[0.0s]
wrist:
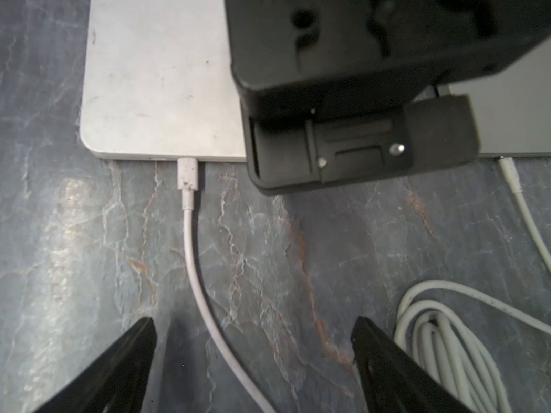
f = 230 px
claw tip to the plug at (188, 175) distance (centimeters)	8
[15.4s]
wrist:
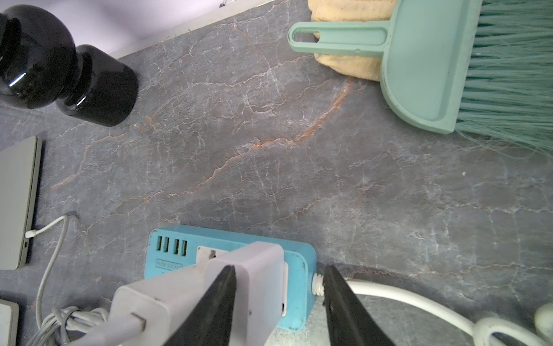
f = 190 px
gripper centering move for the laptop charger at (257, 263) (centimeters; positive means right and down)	-1, -1
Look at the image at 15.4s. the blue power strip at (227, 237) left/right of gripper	left
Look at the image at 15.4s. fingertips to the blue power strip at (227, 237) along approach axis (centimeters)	6
